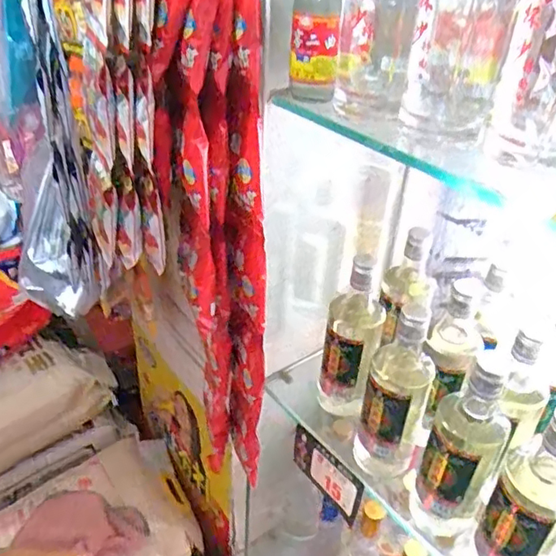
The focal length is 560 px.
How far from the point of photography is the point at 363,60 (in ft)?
1.598

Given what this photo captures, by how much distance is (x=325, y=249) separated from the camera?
2.634 ft

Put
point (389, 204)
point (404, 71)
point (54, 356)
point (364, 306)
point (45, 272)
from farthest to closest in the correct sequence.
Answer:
point (54, 356), point (45, 272), point (389, 204), point (364, 306), point (404, 71)

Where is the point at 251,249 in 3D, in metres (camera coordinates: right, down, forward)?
(-0.028, -0.029, 0.588)

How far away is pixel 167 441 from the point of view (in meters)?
1.196

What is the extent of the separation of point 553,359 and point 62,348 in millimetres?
899

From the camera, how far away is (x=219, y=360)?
2.240 feet

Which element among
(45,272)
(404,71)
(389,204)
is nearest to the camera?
(404,71)

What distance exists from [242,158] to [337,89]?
109 millimetres

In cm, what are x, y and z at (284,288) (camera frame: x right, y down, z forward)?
(1.0, 1.5, 82.8)

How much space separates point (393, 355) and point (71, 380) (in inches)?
28.59

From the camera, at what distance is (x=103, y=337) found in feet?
4.162

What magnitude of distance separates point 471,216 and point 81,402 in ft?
2.631

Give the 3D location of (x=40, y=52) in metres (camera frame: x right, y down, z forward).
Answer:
(-0.289, -0.274, 0.683)

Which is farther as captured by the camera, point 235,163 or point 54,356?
point 54,356

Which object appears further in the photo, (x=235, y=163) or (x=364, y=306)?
(x=364, y=306)

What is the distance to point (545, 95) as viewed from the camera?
38.4 centimetres

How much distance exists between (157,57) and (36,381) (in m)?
0.776

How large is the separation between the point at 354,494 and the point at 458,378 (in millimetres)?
183

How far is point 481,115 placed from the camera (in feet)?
1.448

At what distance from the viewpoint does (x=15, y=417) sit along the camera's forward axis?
1.024m

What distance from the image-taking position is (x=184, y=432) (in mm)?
1067
